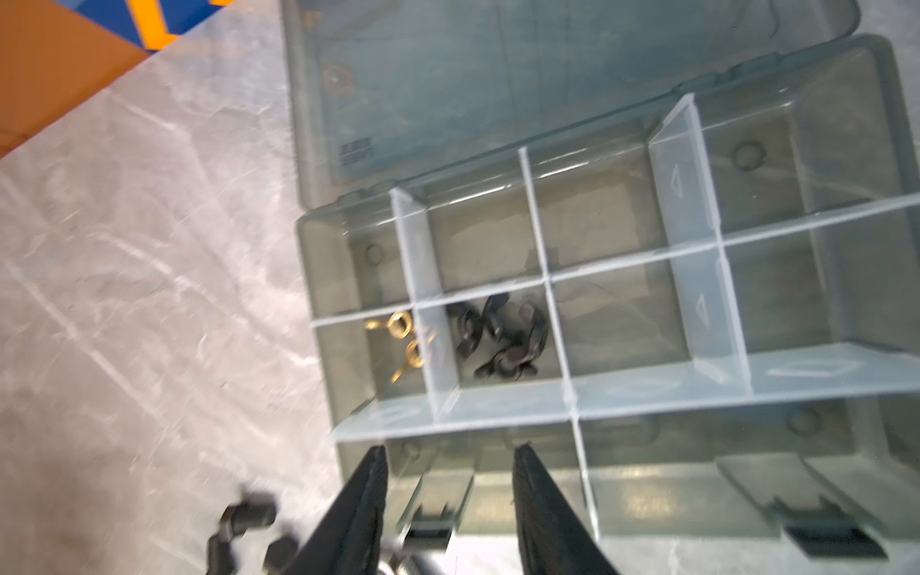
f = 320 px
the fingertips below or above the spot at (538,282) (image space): below
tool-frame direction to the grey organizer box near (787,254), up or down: up
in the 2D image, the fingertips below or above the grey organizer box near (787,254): below
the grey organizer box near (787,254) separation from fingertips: 21.4 cm
